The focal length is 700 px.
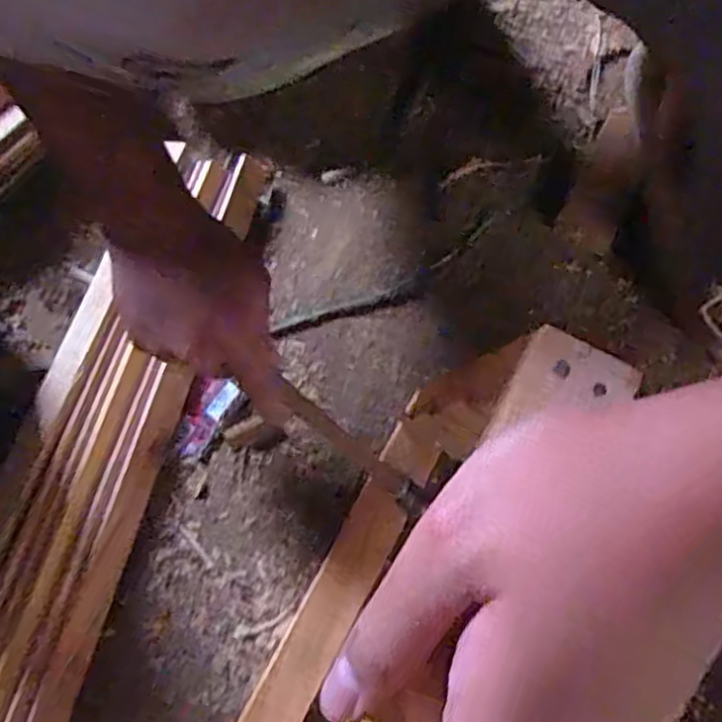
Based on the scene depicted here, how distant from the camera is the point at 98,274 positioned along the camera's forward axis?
0.558 metres

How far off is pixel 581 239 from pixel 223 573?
1.330ft

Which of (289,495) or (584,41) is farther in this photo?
(584,41)

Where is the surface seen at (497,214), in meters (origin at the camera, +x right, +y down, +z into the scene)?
(0.121, -0.131, 0.599)

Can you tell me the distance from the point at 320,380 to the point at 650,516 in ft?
1.279

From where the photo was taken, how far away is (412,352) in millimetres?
574

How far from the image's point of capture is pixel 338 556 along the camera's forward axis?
538 millimetres

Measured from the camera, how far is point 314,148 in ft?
2.062

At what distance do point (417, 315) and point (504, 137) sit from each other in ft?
0.608

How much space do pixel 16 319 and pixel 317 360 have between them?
0.250 metres

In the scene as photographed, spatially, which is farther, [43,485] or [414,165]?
[414,165]

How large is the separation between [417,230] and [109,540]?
1.121 feet

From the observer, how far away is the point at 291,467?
56.2 centimetres

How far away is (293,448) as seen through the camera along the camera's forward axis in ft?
1.847

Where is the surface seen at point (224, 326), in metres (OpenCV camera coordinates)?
(-0.087, -0.024, 0.446)

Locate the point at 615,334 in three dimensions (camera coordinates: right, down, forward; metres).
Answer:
(0.218, -0.025, 0.597)

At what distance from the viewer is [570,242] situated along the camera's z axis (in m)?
0.606

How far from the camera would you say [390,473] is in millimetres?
550

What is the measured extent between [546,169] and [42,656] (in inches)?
21.76

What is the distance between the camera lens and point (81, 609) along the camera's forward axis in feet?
1.715
